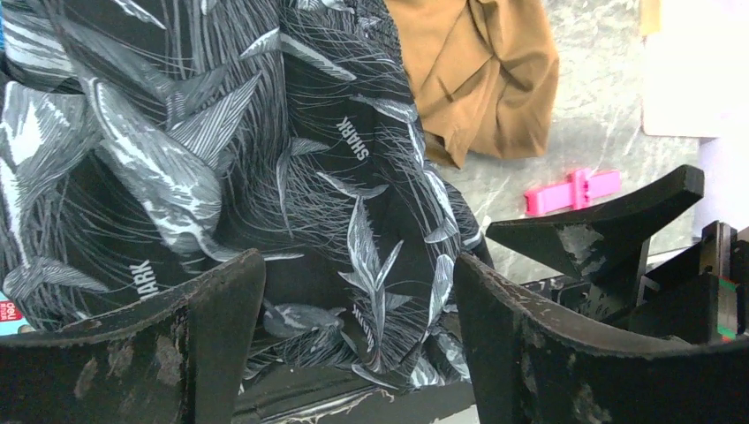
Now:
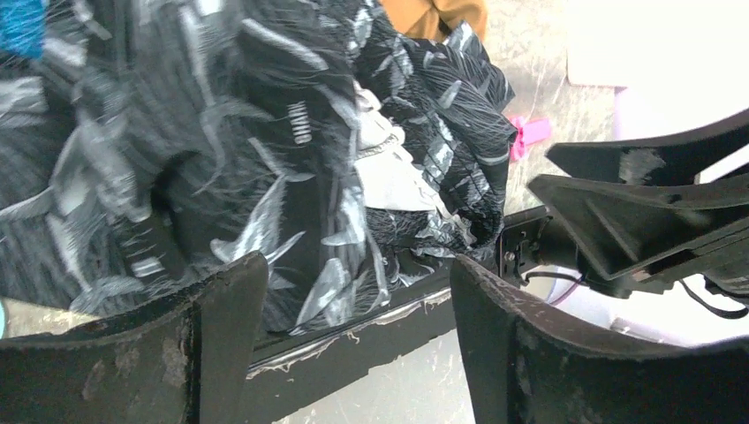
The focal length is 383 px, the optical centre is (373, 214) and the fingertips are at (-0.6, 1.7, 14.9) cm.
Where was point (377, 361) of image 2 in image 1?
[414, 421]
